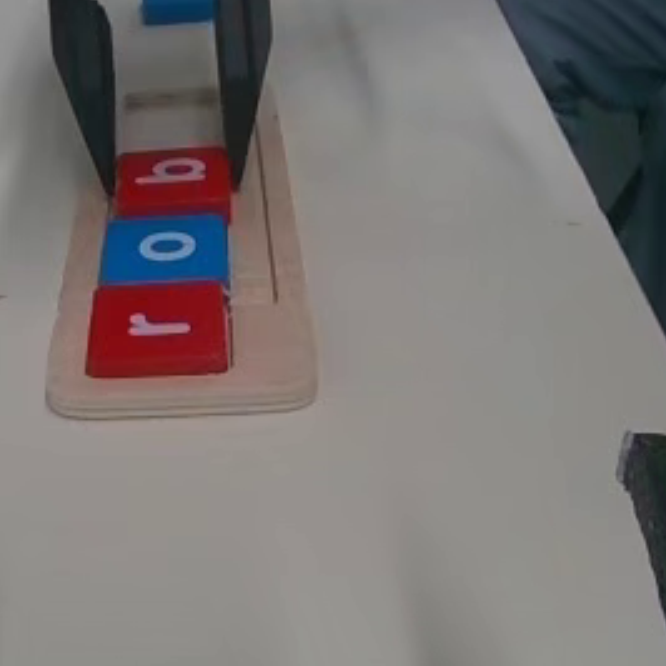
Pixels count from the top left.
Using clock directions with 12 straight ahead, is the red block near (148, 326) nearer 9 o'clock or 3 o'clock for someone behind the camera facing the same way?
9 o'clock
Where should a robot be, right or left of the blue block near (148, 249), to push it away from the side edge of the picture it's nearest?
left
